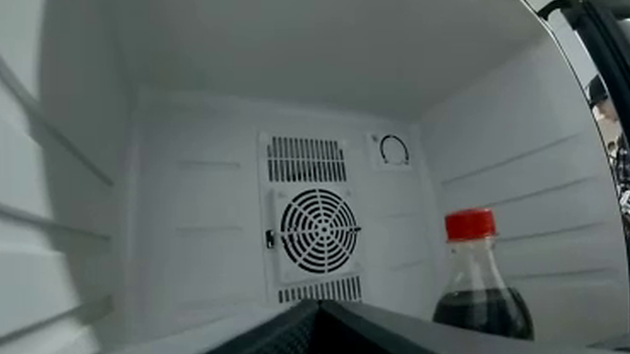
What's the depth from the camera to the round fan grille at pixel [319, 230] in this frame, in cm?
About 23.8 centimetres
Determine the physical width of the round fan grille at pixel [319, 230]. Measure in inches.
About 3.3 inches
